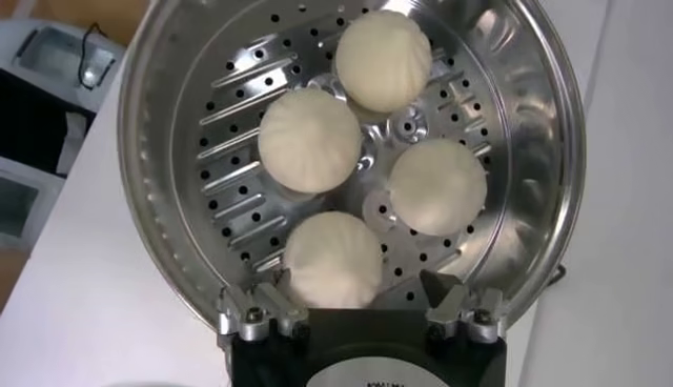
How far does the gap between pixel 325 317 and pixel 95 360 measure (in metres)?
0.346

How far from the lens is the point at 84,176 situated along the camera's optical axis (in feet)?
1.248

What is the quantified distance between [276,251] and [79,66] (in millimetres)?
987

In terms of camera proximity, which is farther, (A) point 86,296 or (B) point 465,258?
(A) point 86,296

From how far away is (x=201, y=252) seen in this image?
245 mm

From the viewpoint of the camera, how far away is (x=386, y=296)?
0.274m

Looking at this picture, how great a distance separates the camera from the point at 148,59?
196 millimetres

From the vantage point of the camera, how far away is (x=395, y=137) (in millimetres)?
286

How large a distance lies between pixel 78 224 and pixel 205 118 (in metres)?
0.235

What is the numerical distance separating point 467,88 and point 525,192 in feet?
0.334

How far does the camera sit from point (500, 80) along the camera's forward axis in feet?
0.949

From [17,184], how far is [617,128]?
3.918 ft

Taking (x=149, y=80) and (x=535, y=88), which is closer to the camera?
(x=149, y=80)

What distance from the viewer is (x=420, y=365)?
0.129 m

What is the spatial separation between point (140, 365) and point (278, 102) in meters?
0.330

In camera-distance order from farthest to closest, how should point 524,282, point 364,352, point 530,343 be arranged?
1. point 530,343
2. point 524,282
3. point 364,352

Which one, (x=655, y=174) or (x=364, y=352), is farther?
(x=655, y=174)

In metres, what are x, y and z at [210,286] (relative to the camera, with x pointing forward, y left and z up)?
(0.233, 0.088, -0.062)

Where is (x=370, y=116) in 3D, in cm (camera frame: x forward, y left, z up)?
(28.5, -2.5, 6.5)

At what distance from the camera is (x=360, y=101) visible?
271 millimetres

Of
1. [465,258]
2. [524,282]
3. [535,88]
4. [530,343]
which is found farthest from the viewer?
[530,343]

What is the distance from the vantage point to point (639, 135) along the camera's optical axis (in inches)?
18.83

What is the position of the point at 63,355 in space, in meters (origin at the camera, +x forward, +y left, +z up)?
(0.357, 0.289, -0.168)
